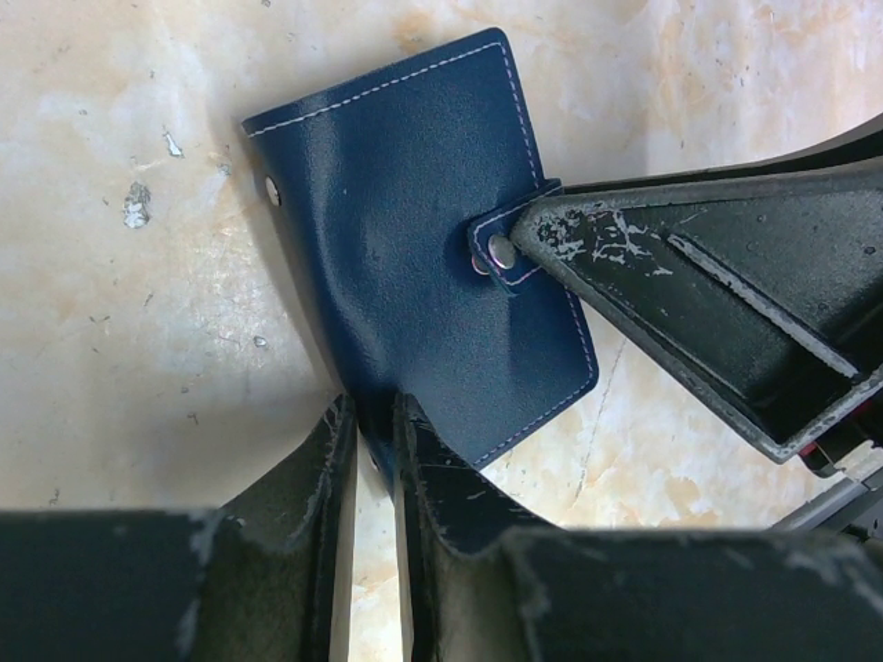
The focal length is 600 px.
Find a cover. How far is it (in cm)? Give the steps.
Pixel: (413, 235)
Endpoints: (371, 72), (512, 447)
Apparent span = sqrt((512 - 371)^2 + (447 - 72)^2) = 401 px
Actual span: about 10.4 cm
Distance = focal length * actual span / apparent span = 600 * 10.4 / 401 = 15.6 cm
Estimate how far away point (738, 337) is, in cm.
13.8
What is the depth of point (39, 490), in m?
0.12
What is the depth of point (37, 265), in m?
0.11
